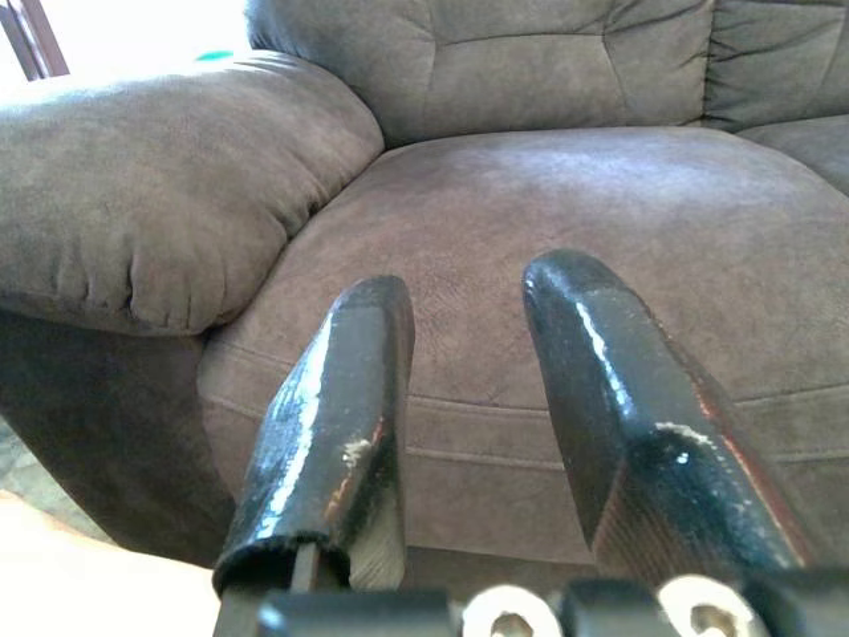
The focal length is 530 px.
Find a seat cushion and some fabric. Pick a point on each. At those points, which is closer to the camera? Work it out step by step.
Seat cushion: at (726, 232), depth ~ 38.2 cm
Fabric: at (441, 67), depth ~ 71.7 cm
Comparison: 38.2 < 71.7
Closer: seat cushion
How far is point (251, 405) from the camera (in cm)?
36.7
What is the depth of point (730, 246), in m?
0.371
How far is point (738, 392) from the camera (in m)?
0.321
